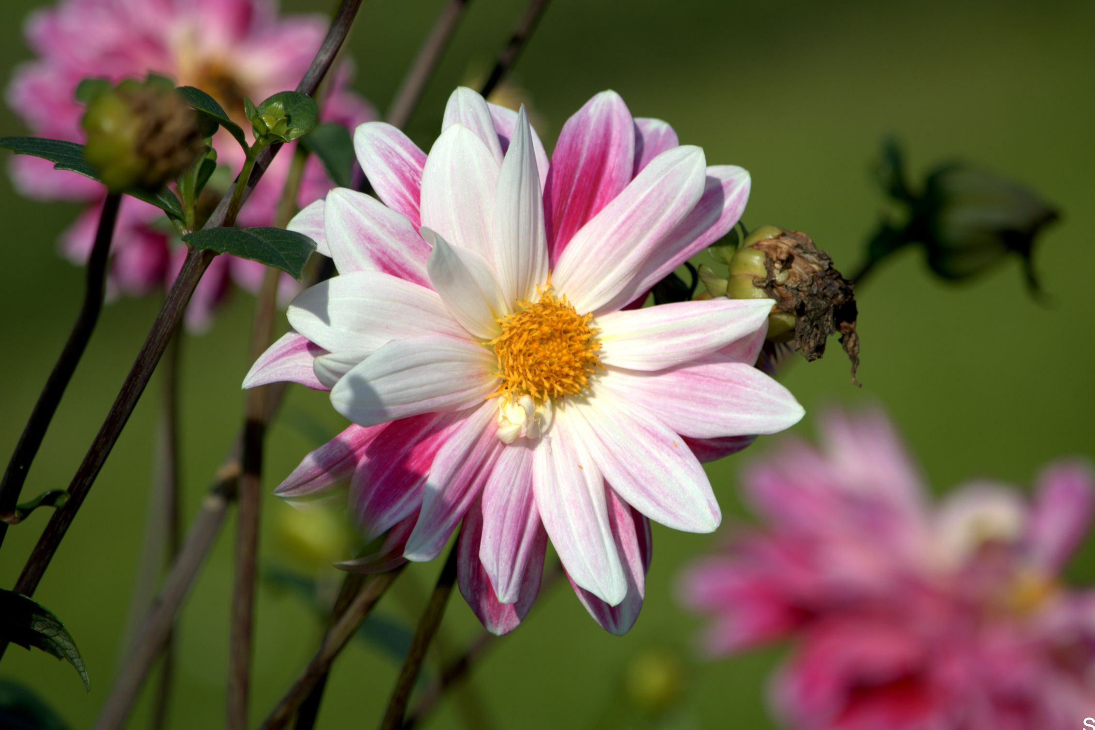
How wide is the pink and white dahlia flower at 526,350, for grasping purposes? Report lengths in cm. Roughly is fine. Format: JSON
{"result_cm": 9}

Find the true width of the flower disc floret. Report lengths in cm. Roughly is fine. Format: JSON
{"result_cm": 2}

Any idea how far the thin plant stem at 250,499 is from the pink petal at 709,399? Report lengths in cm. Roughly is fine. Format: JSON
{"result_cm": 10}

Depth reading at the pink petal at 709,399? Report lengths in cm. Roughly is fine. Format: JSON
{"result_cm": 25}

